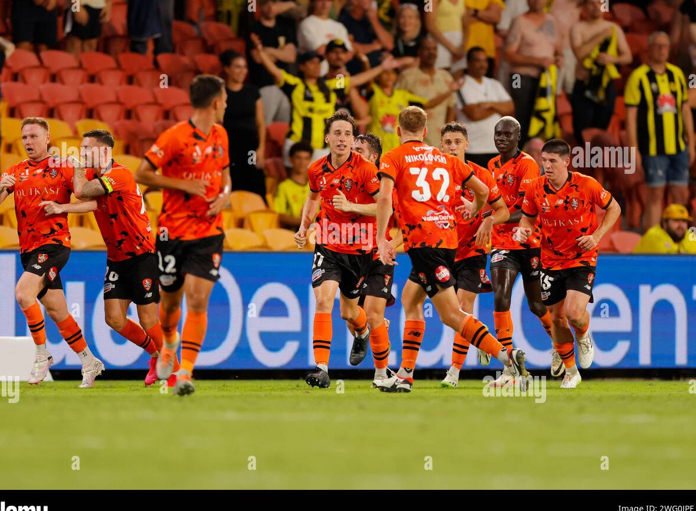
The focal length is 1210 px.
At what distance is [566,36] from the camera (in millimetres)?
17692

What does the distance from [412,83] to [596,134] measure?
2.73m

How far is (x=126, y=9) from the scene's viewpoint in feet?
56.6

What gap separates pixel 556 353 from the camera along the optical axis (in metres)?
12.4

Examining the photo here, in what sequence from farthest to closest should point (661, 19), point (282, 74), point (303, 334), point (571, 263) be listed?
point (661, 19) > point (282, 74) > point (303, 334) > point (571, 263)

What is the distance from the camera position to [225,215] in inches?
593

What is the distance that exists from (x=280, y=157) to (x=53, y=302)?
18.8 feet

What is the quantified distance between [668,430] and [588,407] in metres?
1.45

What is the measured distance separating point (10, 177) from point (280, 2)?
21.9 ft

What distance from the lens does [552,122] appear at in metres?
16.9

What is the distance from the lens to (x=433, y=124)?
16.4 m

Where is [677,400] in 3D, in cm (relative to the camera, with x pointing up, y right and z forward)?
(-118, 269, 992)

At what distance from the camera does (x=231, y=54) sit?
15.2 metres

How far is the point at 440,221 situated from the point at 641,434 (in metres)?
3.13

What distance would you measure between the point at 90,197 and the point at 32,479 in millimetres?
5736

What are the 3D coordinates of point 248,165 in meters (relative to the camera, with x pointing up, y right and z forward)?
(1.14, -1.25, 15.33)

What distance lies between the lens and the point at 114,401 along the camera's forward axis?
9.19 m

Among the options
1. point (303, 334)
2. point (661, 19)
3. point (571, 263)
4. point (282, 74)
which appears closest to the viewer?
point (571, 263)

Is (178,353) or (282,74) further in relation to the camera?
(282,74)

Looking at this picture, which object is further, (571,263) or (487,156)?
(487,156)

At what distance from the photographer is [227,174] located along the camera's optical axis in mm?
9264

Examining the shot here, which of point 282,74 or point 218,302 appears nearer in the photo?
point 218,302

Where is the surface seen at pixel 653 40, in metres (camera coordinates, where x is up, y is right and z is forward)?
(2.97, 4.21, 16.76)
